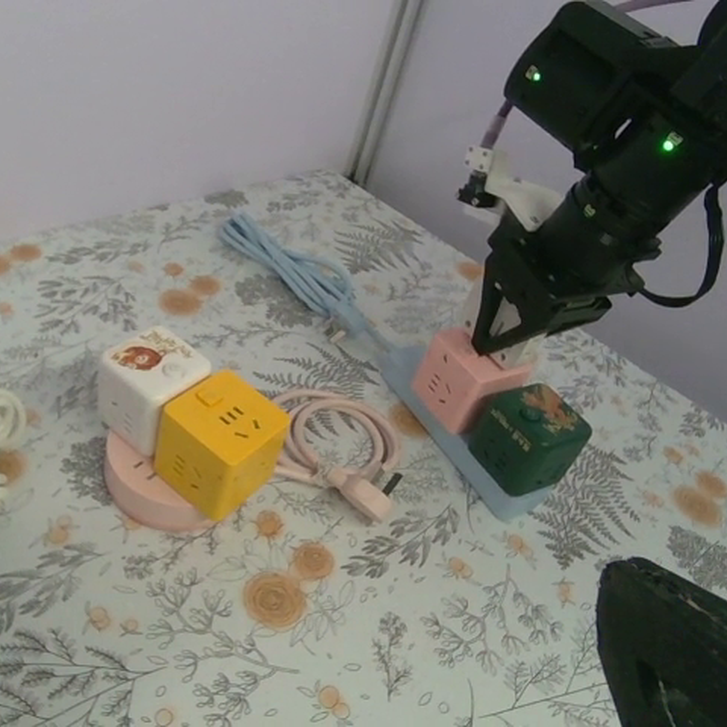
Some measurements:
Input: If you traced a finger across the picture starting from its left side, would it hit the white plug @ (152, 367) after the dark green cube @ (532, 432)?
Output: no
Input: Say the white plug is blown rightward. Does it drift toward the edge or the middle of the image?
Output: the middle
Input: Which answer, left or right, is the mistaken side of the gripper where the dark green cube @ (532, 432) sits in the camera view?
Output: left
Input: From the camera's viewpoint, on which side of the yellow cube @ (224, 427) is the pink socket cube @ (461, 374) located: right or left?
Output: right
